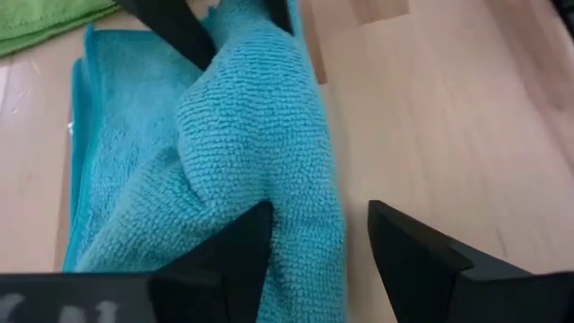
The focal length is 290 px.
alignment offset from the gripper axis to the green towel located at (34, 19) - left 152 millimetres and up 77 millimetres
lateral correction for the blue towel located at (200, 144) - left
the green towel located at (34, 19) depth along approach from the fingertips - 80 millimetres
